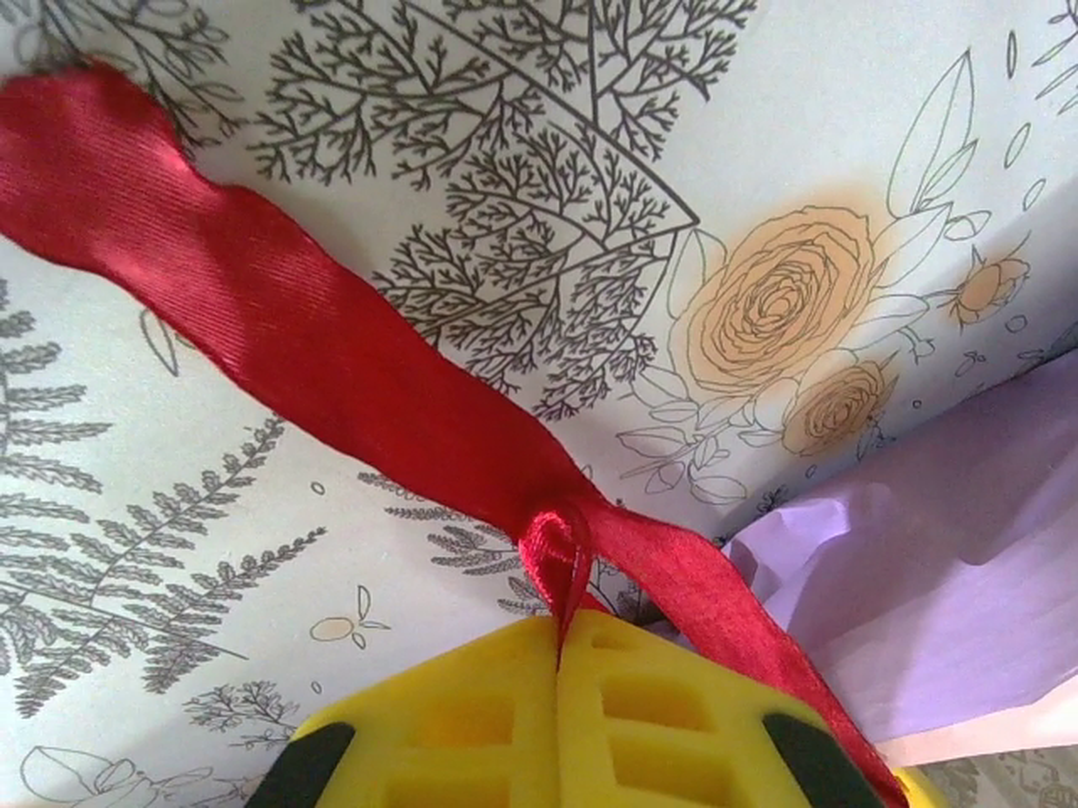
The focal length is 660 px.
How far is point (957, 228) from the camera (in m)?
0.119
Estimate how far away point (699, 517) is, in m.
0.153
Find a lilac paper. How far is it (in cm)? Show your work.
Pixel: (922, 573)
Endpoints: (898, 444), (1041, 696)
Size in pixels = √((1041 − 898)² + (696 − 444)²) = 290 px
Actual size ≈ 5.6 cm
Distance = focal length × actual size / size in pixels = 660 × 5.6 / 290 = 12.7 cm
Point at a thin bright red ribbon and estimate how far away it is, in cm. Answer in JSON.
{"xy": [103, 197], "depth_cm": 6.5}
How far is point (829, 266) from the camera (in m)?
0.113
